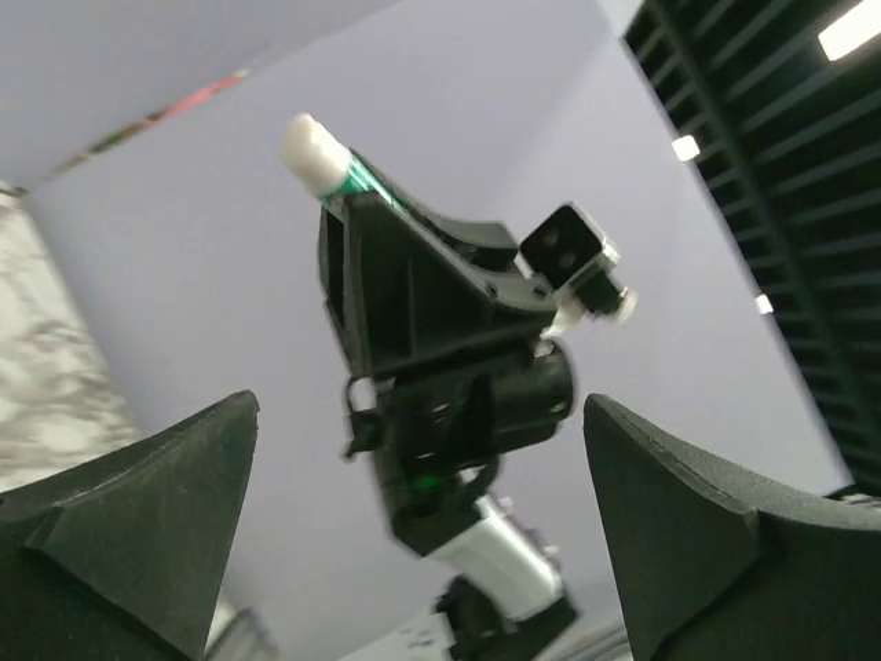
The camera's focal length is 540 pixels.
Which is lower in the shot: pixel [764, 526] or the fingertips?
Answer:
Pixel [764, 526].
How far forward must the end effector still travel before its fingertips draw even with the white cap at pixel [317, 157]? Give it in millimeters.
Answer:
72 millimeters.
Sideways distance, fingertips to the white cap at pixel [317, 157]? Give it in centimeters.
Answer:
3.4 centimeters left.
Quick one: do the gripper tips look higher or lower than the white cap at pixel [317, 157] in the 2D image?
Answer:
Lower.
